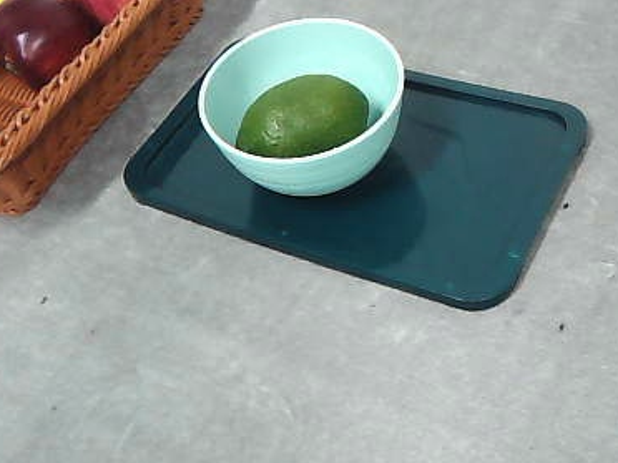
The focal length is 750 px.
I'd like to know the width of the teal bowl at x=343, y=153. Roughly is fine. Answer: I'd estimate 11 centimetres.
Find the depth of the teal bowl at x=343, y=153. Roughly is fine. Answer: Around 40 centimetres.
